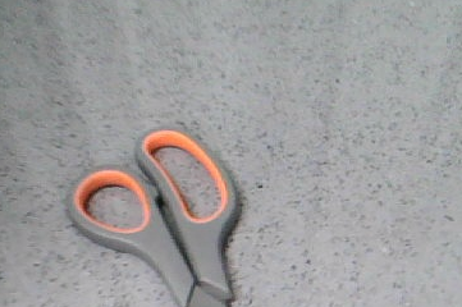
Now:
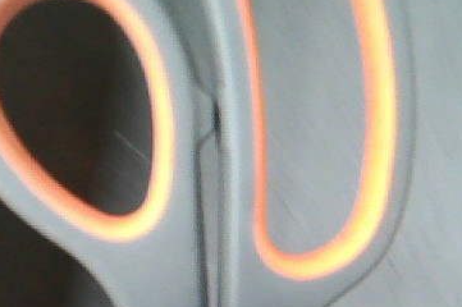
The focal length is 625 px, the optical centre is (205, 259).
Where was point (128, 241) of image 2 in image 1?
moved
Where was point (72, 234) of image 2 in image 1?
moved
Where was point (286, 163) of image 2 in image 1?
[47, 59]
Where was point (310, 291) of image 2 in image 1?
moved
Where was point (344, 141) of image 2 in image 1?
[105, 27]
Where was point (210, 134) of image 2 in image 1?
moved
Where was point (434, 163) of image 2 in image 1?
[199, 24]
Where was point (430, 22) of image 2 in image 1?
out of view
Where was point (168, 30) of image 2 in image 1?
moved
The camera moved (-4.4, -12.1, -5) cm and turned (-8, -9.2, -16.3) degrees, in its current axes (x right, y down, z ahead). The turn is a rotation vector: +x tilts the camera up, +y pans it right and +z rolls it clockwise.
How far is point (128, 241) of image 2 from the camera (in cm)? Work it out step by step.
Same point in image 1: it moved, so can't triangulate
Estimated depth: about 10.7 cm
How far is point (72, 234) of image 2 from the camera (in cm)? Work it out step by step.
Same point in image 1: it moved, so can't triangulate
Estimated depth: about 10.5 cm
